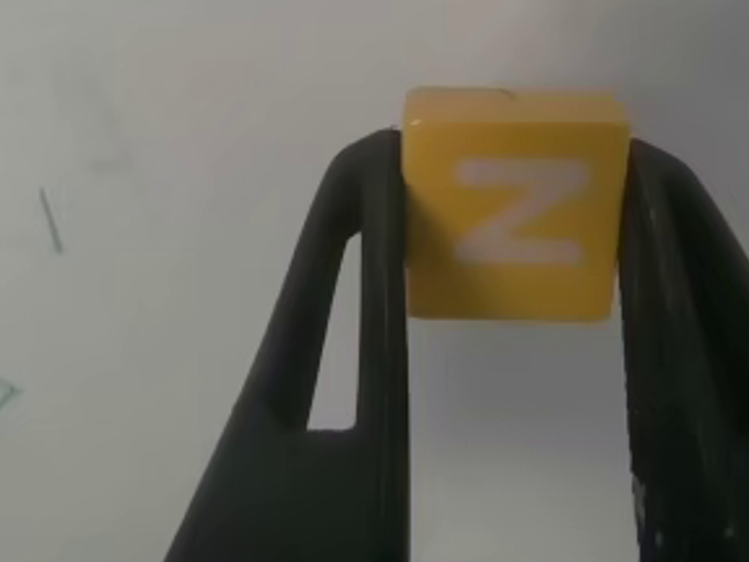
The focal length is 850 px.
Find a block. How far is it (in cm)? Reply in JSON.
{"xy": [513, 154], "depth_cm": 11.2}
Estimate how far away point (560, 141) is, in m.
0.111
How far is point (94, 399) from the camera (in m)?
0.189
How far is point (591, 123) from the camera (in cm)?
11.0
